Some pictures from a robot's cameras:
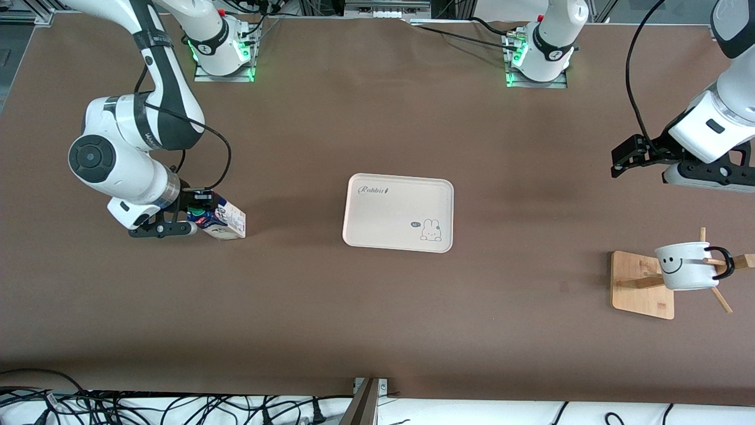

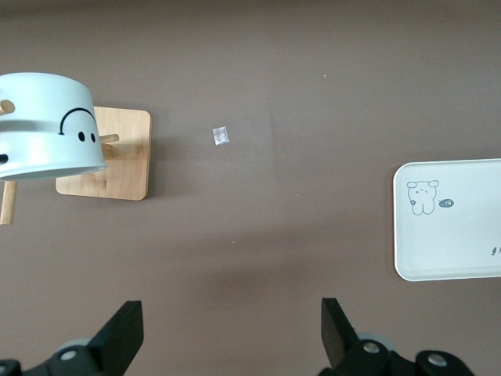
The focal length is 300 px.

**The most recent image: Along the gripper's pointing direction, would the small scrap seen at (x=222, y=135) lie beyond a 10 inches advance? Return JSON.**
{"answer": true}

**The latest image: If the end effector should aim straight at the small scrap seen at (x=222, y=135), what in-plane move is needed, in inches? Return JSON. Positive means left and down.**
{"left_in": 1.8, "down_in": -5.1}

